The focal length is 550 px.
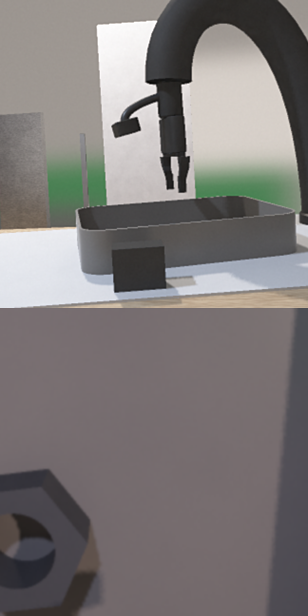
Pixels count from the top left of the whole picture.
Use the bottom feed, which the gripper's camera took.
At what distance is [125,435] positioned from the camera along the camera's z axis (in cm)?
17.7

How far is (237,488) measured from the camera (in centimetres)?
18.5

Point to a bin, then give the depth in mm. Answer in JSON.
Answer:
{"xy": [125, 347], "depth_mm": 170}

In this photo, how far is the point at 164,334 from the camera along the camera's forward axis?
0.558ft

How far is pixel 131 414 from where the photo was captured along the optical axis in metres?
0.176

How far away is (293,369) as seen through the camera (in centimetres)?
17.6

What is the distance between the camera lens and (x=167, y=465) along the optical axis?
181 millimetres

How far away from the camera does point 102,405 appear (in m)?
0.174

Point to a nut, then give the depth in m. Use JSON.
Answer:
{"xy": [6, 572], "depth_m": 0.175}

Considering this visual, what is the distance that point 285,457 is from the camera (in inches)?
7.21
